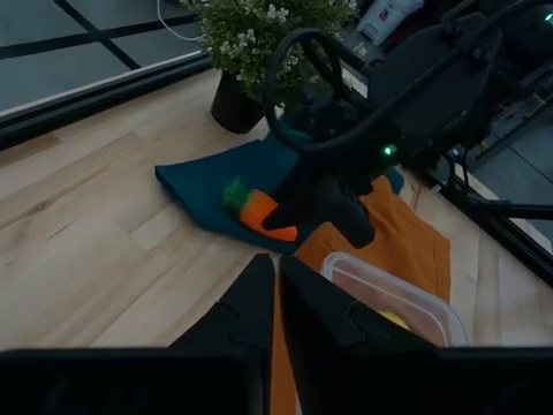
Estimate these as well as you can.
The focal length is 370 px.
> I need to know which of point (53, 194) and point (55, 325) is farther from the camera.
point (53, 194)
> Please report the distance between the lens and point (57, 37). Answer in inches. Just the number.
70.8
> In this picture, how far from the camera is point (384, 322)? Answer in inches. Just the number.
2.7
> what is distance between point (57, 37) and point (55, 325)
Answer in inches. Just the number.
80.8
> Which of point (302, 20) and point (434, 75) is at the greater distance from the camera?
point (302, 20)
